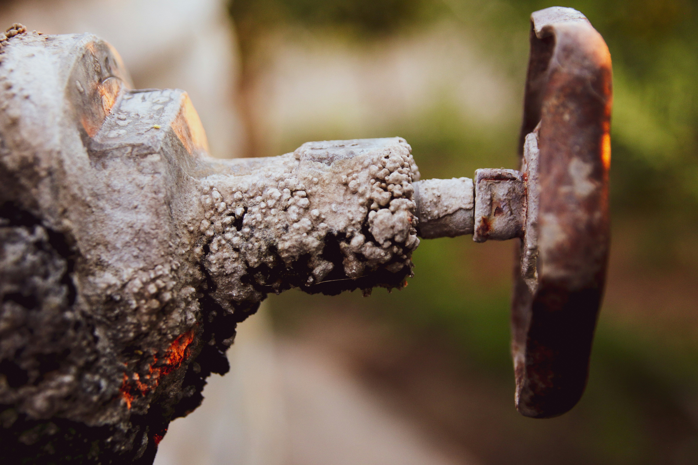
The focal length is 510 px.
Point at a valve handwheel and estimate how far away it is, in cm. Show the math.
Position in the image: (562, 210)
Opposite edges: (548, 417), (573, 10)
Size in the image = √((573 - 548)² + (417 - 10)²) = 408 px
Real size ≈ 6.4 cm
Distance from the camera = focal length · real size / size in the image = 510 · 6.4 / 408 = 8.0 cm
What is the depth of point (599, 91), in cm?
7.8
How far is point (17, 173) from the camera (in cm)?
7.9
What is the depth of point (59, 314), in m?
0.080
